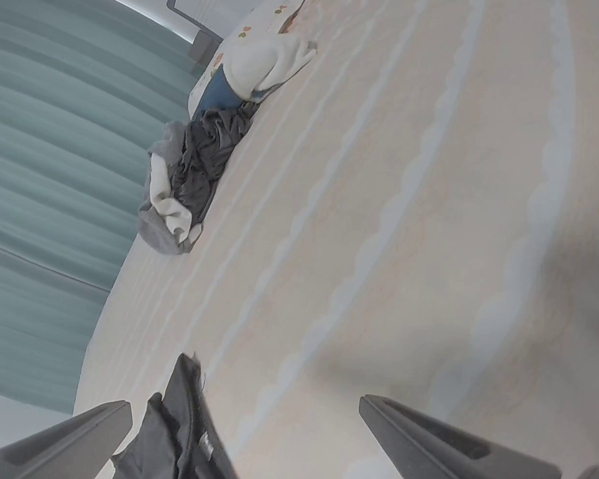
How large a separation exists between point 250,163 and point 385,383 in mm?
319

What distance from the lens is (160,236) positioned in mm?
387

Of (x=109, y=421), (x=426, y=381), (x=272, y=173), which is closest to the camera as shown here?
(x=109, y=421)

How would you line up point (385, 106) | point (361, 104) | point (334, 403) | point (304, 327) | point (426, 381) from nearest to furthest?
1. point (426, 381)
2. point (334, 403)
3. point (304, 327)
4. point (385, 106)
5. point (361, 104)

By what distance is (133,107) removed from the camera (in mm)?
1189

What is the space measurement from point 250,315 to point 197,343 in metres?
0.085

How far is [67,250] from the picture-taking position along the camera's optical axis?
1.182 metres

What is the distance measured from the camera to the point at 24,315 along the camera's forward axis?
105.8 cm

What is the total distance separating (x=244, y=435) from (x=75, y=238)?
1732mm

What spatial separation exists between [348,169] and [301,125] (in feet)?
0.412

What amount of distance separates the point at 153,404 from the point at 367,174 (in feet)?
0.977

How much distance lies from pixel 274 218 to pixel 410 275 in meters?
0.144

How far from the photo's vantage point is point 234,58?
0.375m

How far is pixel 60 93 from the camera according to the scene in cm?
91.6

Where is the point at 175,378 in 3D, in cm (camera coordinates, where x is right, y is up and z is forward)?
(-12.1, -14.0, 20.9)

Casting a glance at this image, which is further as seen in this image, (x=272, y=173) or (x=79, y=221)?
(x=79, y=221)

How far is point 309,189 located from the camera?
8.77 inches

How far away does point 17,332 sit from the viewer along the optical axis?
1.036m

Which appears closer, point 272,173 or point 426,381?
point 426,381

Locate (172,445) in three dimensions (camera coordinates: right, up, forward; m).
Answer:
(-0.102, -0.177, 0.153)

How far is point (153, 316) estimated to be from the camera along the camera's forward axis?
0.373 meters

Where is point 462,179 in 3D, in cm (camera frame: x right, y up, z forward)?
(8.9, 3.3, 12.9)

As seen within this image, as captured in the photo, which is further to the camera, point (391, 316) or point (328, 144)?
point (328, 144)
